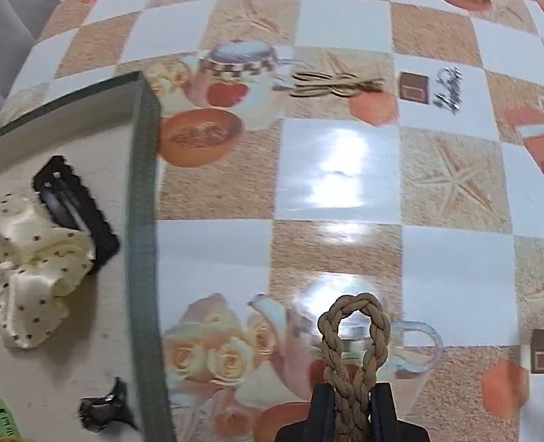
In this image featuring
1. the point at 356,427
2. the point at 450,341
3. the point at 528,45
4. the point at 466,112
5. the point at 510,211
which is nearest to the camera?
the point at 356,427

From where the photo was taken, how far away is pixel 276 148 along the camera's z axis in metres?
0.211

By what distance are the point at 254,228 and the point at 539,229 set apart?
16.4 centimetres

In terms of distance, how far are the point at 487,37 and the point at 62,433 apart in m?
0.391

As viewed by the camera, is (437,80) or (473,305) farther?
(437,80)

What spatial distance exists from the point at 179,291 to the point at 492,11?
12.71 inches

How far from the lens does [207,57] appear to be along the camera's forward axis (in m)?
0.243

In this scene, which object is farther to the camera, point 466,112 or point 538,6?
point 538,6

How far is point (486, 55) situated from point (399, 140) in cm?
11.6

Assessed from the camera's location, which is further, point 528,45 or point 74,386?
point 528,45

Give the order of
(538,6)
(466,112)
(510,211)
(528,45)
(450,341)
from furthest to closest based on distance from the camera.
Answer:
(538,6)
(528,45)
(466,112)
(510,211)
(450,341)

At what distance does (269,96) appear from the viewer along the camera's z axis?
22.4cm

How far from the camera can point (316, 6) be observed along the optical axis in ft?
0.831

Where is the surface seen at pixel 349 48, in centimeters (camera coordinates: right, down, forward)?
(4.6, -12.0, 23.4)

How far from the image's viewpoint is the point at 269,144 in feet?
0.695

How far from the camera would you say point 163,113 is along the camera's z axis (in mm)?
229

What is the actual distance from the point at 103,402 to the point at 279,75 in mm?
210

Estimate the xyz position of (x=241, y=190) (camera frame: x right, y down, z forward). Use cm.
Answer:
(-1.7, -1.7, 20.4)

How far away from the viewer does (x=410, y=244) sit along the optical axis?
0.601ft

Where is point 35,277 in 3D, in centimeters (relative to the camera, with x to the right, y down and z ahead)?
(-10.8, 1.8, 14.4)

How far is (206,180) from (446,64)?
176 mm

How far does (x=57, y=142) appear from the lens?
0.231 meters

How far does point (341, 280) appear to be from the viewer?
0.593 ft
